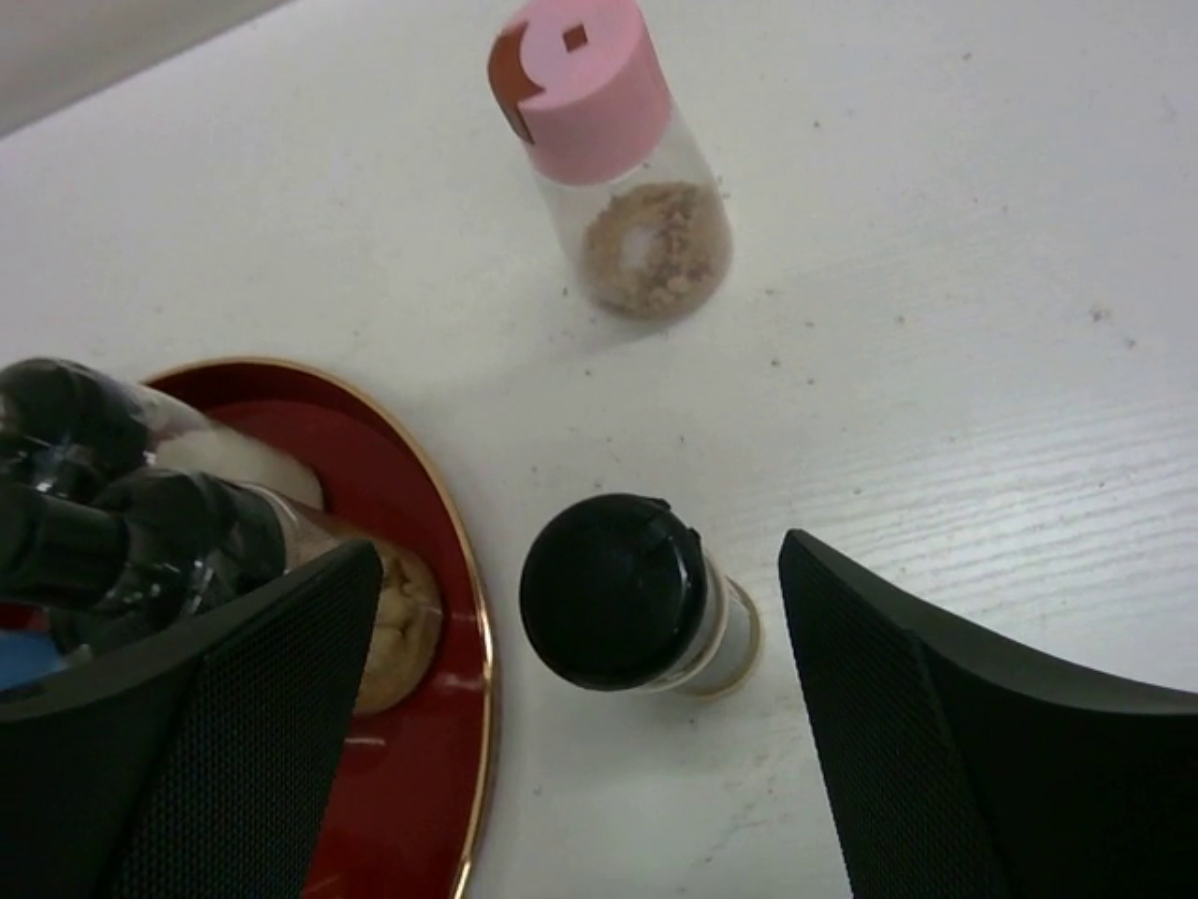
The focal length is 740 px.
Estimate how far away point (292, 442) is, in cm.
32.5
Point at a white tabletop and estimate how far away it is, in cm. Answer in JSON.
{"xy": [974, 339], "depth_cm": 24.9}
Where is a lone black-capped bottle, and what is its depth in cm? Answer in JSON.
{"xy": [628, 600], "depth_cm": 14.7}
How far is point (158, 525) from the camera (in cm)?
17.8
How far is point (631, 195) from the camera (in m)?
0.23
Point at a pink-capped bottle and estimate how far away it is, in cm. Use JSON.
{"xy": [579, 85], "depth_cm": 19.8}
